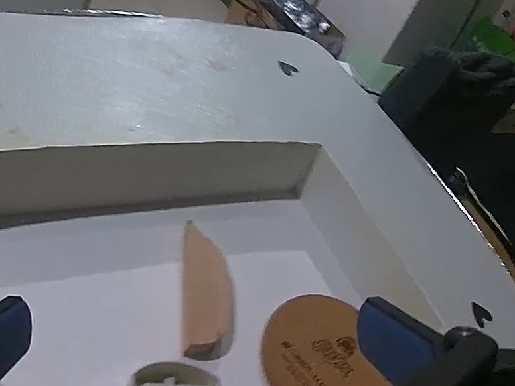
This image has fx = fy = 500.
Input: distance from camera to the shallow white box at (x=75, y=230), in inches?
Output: Depth: 11.9in.
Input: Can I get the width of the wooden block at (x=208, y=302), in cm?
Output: Maybe 3.0cm.
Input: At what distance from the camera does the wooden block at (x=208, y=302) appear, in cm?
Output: It's about 28.0cm away.
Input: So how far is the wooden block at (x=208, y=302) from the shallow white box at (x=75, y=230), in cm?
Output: That's roughly 9.4cm.
